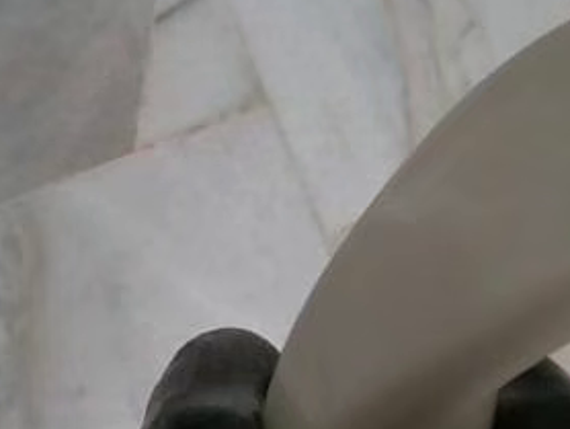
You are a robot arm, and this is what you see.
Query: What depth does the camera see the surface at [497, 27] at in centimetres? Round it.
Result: 82 cm
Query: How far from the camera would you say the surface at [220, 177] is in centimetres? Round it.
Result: 71 cm
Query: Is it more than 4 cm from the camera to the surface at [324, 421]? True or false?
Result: True
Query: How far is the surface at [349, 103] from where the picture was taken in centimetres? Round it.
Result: 76 cm
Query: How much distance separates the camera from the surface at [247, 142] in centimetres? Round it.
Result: 73 cm
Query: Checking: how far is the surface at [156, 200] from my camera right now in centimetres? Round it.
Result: 69 cm
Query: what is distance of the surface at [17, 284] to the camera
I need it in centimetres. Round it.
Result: 65 cm
